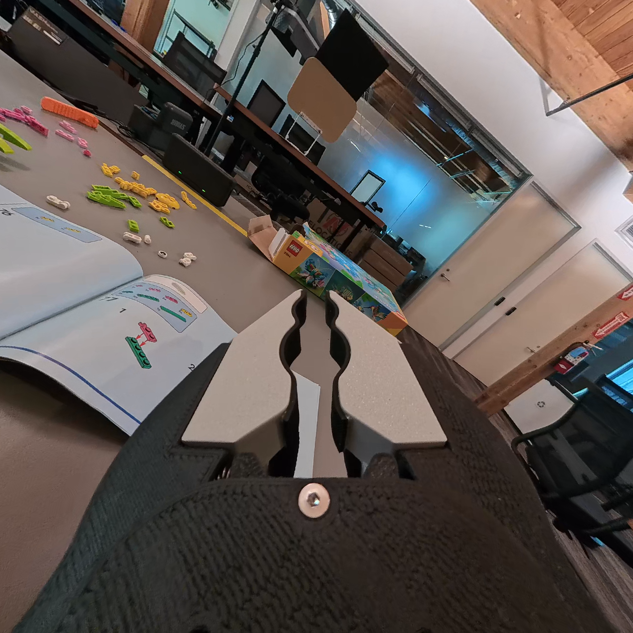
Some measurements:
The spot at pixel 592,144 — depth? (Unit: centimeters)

The camera sees the spot at pixel 592,144 at a depth of 308.1 centimeters.

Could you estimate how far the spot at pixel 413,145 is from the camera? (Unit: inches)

Measured from the camera, the spot at pixel 413,145 is 135.1 inches away.

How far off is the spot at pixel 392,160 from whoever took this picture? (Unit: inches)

From where the picture was taken, the spot at pixel 392,160 is about 136.6 inches away.

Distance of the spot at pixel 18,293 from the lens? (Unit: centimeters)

The camera is separated from the spot at pixel 18,293 by 14.5 centimeters.

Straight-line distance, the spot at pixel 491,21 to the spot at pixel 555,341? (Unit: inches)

The spot at pixel 555,341 lies at a distance from the spot at pixel 491,21 of about 133.1 inches.

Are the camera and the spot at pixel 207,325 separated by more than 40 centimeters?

no

